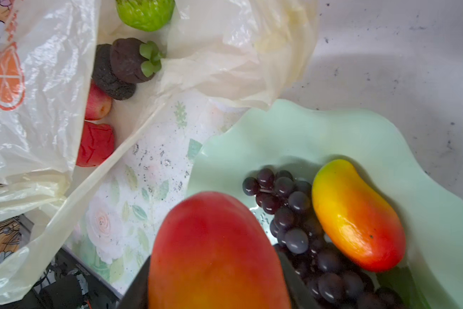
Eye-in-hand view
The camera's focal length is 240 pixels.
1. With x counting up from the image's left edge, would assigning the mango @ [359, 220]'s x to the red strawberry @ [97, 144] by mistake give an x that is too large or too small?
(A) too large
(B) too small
(A)
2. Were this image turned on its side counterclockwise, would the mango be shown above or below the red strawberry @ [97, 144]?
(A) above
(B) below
(A)
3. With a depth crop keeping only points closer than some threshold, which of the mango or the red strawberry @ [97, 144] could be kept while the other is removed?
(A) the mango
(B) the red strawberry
(A)
